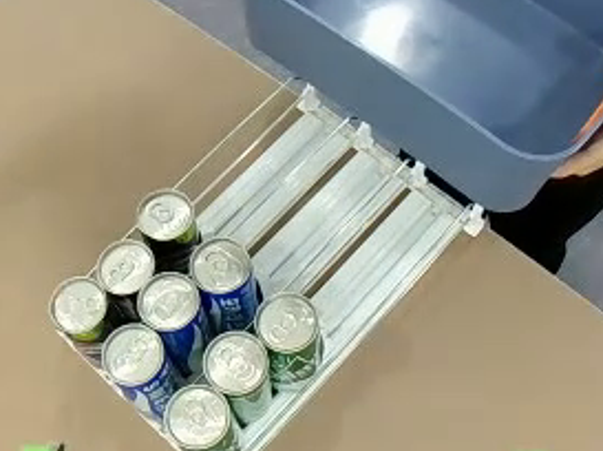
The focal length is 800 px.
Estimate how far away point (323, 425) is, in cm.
73.7
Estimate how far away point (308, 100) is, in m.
0.880
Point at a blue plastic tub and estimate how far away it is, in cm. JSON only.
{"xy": [440, 7], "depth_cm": 63.6}
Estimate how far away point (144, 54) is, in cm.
93.5
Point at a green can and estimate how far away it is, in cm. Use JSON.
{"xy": [288, 326], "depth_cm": 63.2}
